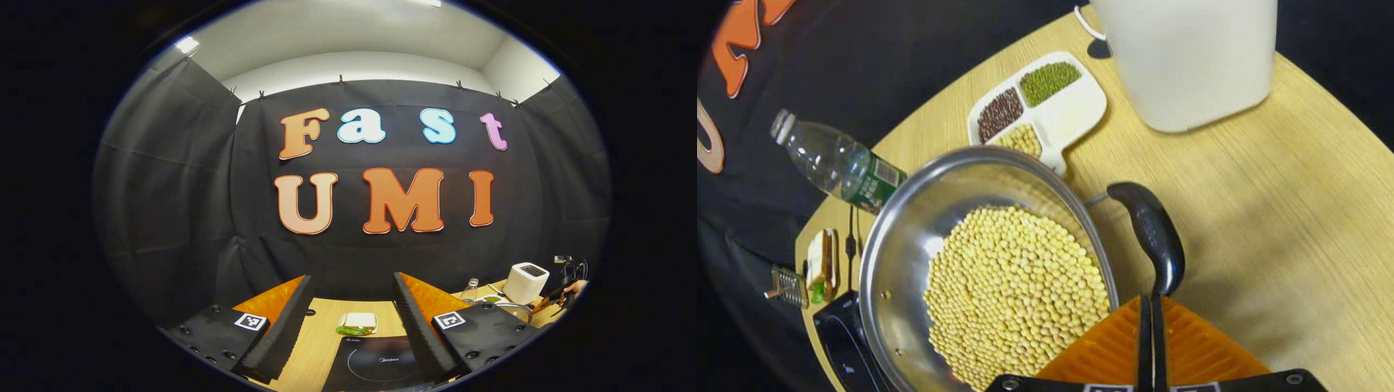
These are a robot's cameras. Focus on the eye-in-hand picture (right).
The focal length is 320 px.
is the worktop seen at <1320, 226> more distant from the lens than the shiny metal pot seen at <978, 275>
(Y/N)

N

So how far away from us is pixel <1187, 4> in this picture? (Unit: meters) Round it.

Its depth is about 0.12 m.

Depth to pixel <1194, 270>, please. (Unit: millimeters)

Its depth is about 183 mm.

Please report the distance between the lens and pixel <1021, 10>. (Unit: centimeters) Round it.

Depth: 45 cm.

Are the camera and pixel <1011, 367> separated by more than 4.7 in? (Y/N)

Y

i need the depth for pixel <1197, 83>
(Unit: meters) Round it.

Approximately 0.17 m.

